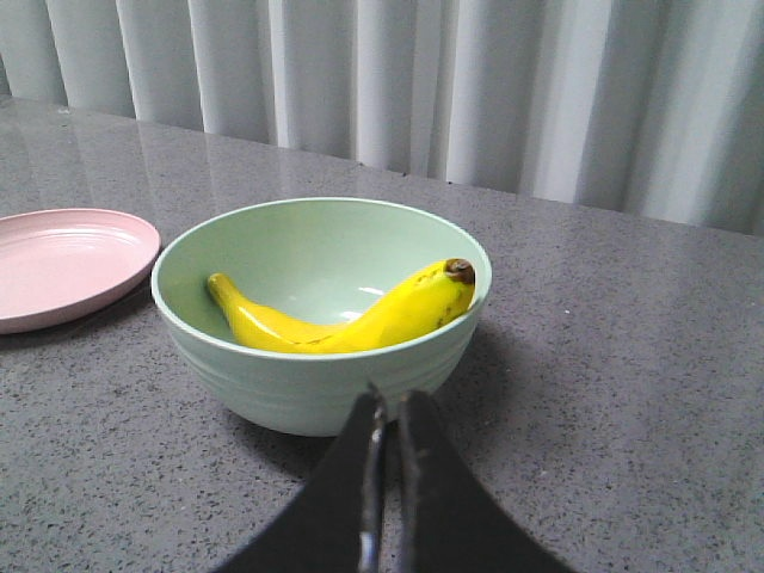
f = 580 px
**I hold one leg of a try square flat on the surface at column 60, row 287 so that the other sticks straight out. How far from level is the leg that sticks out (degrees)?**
87°

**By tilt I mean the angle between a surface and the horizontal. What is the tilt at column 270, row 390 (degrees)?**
78°

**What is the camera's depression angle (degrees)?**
30°

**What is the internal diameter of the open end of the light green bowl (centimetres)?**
19 cm

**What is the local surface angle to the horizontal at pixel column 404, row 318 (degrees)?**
61°

